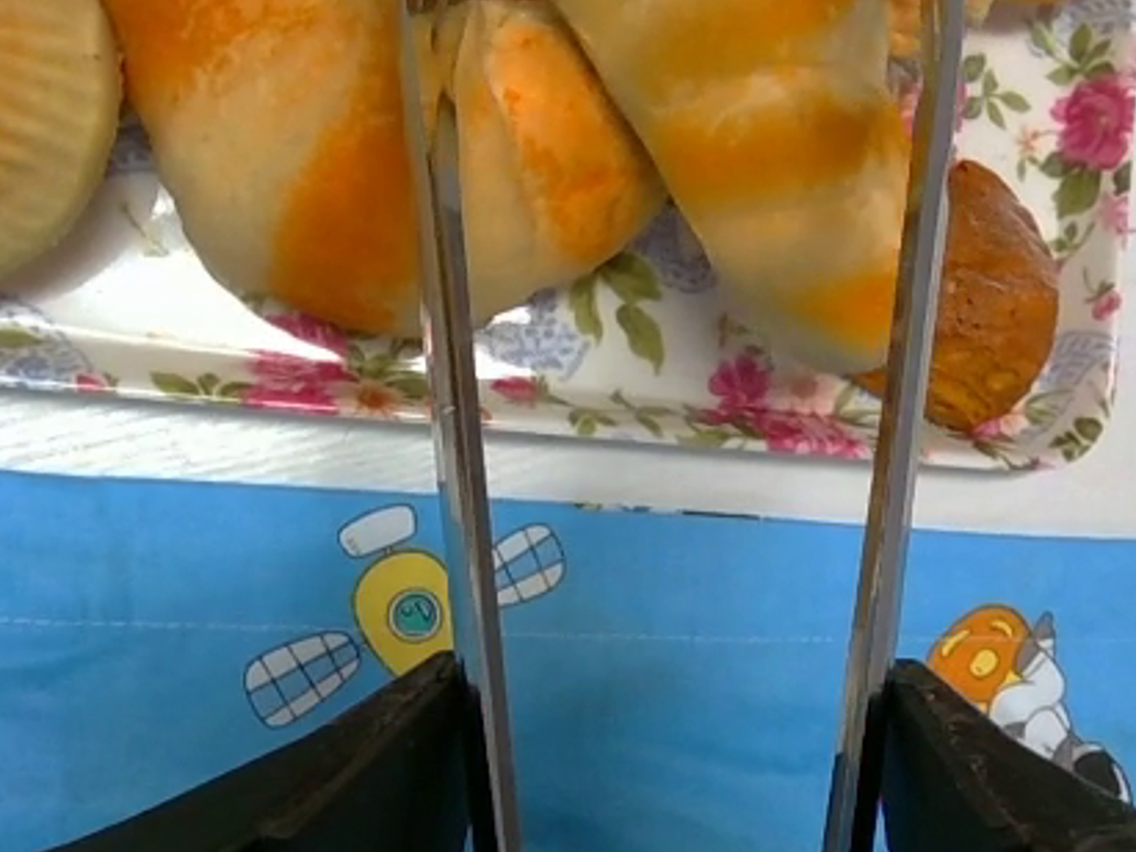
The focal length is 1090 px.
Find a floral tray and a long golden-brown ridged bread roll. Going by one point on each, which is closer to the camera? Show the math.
Floral tray: pixel (620, 355), depth ≈ 24.5 cm
Long golden-brown ridged bread roll: pixel (725, 9), depth ≈ 18.0 cm
Depths: 18.0 < 24.5
Answer: long golden-brown ridged bread roll
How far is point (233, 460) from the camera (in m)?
0.219
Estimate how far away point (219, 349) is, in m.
0.214
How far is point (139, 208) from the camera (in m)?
0.207
